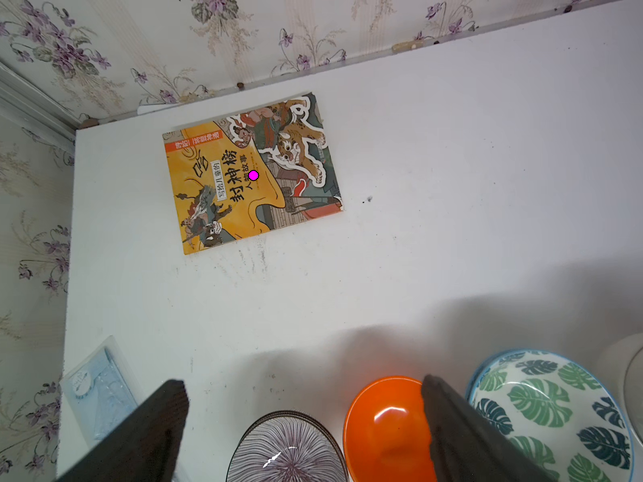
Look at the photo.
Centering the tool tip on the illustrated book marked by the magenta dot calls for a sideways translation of 7.2 cm left.
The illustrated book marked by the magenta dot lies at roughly 38.4 cm from the camera.
